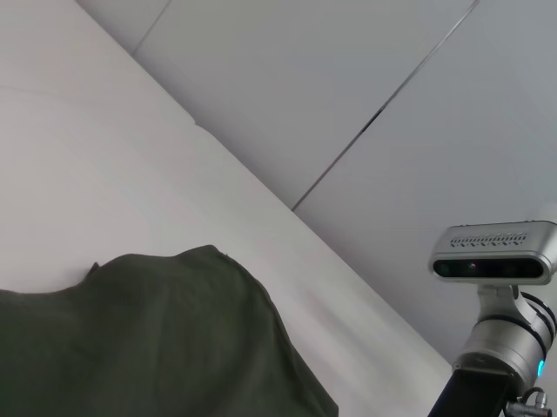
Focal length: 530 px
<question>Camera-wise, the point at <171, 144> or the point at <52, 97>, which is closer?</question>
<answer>the point at <52, 97></answer>
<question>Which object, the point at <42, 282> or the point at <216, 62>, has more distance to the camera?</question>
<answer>The more distant is the point at <216, 62>.</answer>
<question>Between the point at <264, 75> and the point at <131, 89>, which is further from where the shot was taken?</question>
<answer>The farther one is the point at <264, 75>.</answer>
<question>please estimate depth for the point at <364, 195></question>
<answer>Its depth is about 862 millimeters.</answer>
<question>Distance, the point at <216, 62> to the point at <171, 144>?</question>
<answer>Roughly 285 millimeters in a straight line.</answer>
